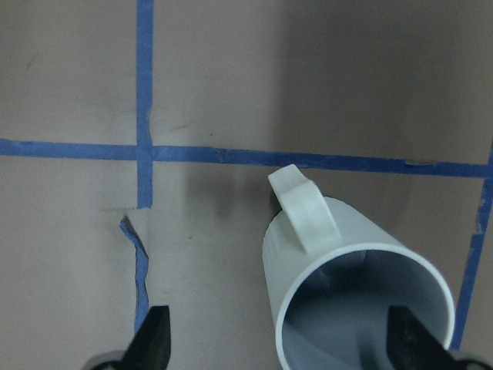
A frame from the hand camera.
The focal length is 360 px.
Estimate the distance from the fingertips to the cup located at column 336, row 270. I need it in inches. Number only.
3.8
